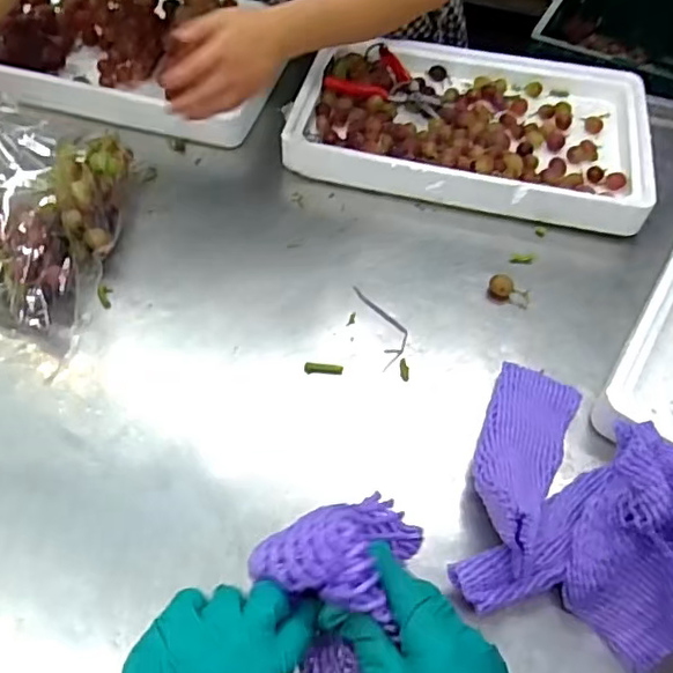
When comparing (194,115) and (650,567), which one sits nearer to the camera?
(650,567)

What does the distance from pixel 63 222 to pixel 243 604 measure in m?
0.528

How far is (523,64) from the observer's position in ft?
3.633

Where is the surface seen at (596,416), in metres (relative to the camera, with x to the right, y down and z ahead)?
(0.271, 0.084, 0.688)

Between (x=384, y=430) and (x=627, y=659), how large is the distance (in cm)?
28.6

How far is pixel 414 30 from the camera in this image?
107.9cm

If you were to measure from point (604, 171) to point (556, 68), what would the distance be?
282 millimetres

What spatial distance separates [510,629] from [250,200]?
0.596 m

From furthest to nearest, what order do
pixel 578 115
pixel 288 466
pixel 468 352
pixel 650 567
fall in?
pixel 578 115
pixel 468 352
pixel 288 466
pixel 650 567

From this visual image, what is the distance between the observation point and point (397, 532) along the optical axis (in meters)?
0.407

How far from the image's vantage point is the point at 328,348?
0.725 meters

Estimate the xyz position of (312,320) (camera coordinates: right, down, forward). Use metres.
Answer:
(-0.027, -0.018, 0.747)

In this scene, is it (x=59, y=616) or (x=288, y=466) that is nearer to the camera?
(x=59, y=616)

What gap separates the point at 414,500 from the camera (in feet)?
2.054

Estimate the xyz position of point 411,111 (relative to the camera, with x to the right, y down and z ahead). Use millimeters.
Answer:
(113, -341, 999)

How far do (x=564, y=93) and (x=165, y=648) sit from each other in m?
1.039

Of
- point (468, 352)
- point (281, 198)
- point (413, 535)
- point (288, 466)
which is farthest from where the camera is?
point (281, 198)

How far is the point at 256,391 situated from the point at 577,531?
13.15 inches

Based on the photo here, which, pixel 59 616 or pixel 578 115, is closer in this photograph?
pixel 59 616

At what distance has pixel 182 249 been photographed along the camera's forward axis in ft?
2.649

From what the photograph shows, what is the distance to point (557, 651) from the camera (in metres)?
0.546

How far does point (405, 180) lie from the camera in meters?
0.869

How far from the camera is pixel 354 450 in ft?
2.152
